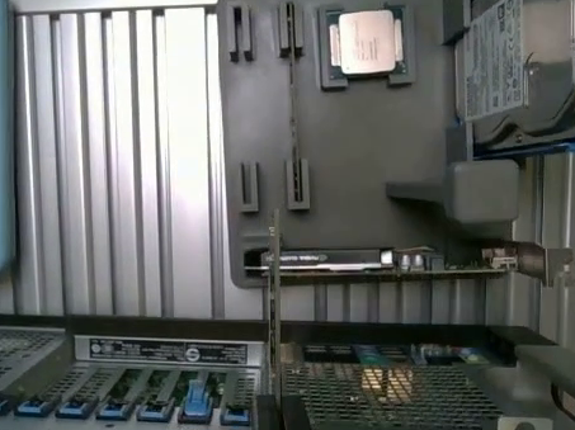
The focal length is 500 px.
distance from camera to the processor chip seen at <367, 31> = 344 millimeters
the processor chip seen at <367, 31> real width = 38 millimeters
